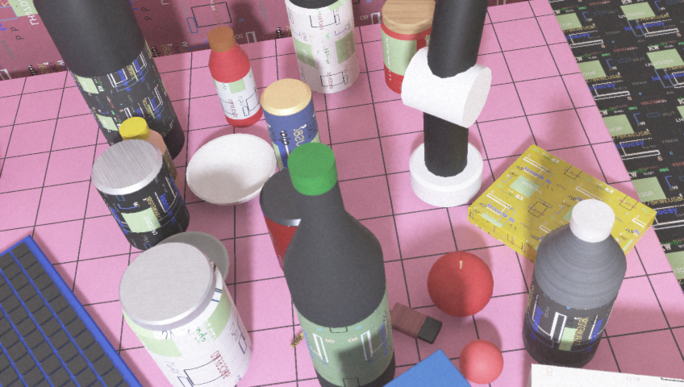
nearer the camera? the bottle at pixel x=573, y=288 or the spot at x=275, y=273
Answer: The bottle at pixel x=573, y=288.
How long would a straight line from the can at pixel x=289, y=117 to the bottle at pixel x=573, y=288 be? No need to be exact.
Answer: 32 centimeters.
What is the distance between the camera and the plug at pixel x=414, y=323? No need to be exact.
Answer: 69 centimeters.
